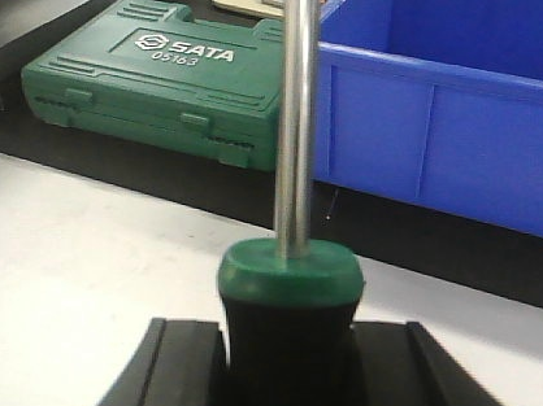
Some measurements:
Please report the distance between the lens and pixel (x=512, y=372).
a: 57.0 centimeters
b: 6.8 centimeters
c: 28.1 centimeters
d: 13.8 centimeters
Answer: a: 57.0 centimeters
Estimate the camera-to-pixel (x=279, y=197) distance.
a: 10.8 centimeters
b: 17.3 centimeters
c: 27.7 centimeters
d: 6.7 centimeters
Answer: a: 10.8 centimeters
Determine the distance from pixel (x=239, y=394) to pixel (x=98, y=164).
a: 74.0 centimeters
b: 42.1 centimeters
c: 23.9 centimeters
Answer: a: 74.0 centimeters
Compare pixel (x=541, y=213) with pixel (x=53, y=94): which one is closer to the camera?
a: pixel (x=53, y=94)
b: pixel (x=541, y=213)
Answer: b: pixel (x=541, y=213)
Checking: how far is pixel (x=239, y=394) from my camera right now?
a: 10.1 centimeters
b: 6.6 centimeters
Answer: a: 10.1 centimeters
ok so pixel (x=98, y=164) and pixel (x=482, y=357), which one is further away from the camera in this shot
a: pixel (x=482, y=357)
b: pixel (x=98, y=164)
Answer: b: pixel (x=98, y=164)
